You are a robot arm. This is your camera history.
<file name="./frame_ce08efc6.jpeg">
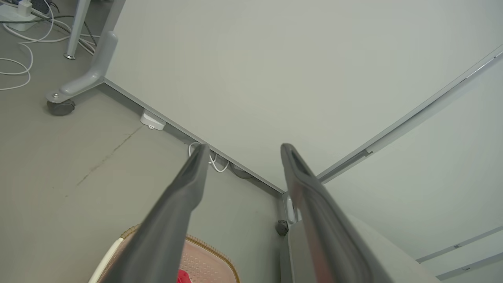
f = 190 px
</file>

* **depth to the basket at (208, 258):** 0.456 m
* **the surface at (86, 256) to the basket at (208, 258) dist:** 0.272 m
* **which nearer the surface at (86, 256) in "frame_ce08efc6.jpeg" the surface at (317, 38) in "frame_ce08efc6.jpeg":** the surface at (86, 256) in "frame_ce08efc6.jpeg"
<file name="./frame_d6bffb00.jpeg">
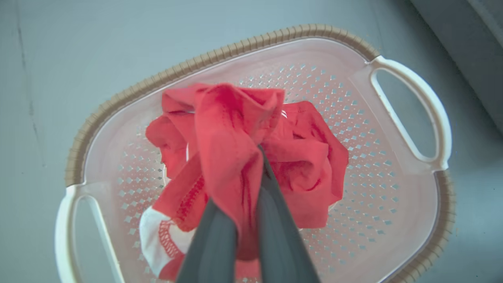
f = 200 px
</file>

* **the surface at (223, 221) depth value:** 0.062 m
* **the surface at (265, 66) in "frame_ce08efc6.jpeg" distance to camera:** 0.636 m
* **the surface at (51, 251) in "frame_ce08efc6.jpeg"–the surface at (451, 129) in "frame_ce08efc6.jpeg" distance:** 1.290 m
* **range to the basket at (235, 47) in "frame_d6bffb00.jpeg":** 0.175 m
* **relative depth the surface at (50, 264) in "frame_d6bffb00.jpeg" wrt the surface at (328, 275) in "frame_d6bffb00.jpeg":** 0.108 m
